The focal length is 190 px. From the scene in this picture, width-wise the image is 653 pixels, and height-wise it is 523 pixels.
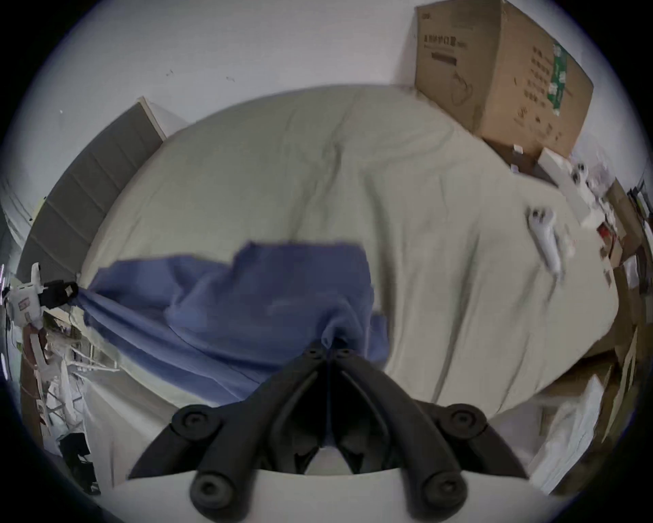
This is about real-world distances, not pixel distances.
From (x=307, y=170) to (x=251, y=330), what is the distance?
26.7 centimetres

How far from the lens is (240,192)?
0.306 metres

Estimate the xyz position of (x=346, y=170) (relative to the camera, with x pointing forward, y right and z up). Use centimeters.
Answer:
(29.5, 3.3, 15.0)

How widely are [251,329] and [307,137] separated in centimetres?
40.0

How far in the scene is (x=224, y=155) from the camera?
397 millimetres

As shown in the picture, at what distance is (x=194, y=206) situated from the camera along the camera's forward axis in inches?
12.29

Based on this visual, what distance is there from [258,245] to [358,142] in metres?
0.286

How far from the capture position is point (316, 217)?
254mm

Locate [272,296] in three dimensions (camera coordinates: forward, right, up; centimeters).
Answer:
(19.6, -5.7, -3.6)

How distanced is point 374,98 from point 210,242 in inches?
26.65

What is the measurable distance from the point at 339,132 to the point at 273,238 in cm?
30.6

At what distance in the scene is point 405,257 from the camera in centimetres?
21.1

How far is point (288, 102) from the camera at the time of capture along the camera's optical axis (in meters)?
0.558

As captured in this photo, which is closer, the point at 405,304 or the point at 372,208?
the point at 405,304

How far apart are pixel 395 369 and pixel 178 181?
0.601m

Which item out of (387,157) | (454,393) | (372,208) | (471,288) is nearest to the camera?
(454,393)

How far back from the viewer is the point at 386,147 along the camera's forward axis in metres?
0.325

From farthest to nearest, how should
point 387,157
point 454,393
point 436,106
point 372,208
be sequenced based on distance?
point 436,106 → point 387,157 → point 372,208 → point 454,393

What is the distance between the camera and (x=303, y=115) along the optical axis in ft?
1.485

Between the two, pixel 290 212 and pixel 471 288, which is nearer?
pixel 471 288

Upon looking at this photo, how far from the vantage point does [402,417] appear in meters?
0.045

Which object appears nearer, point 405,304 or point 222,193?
point 405,304

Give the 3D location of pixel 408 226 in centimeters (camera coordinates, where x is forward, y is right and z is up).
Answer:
(23.0, 10.4, 4.5)
